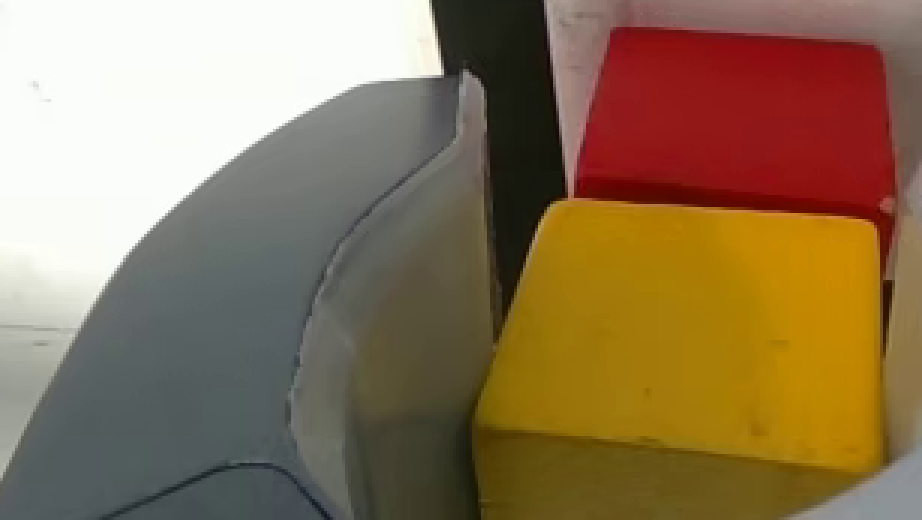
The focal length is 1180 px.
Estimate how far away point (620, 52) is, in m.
0.174
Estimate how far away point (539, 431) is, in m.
0.113
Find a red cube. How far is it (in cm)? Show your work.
Pixel: (746, 121)
Opposite edges: (595, 98), (894, 151)
Apparent size = sqrt((894 - 595)^2 + (151 - 98)^2) = 304 px
Actual size ≈ 4.0 cm
Depth = focal length * actual size / apparent size = 1180 * 4.0 / 304 = 15.5 cm
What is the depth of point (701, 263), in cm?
12.9
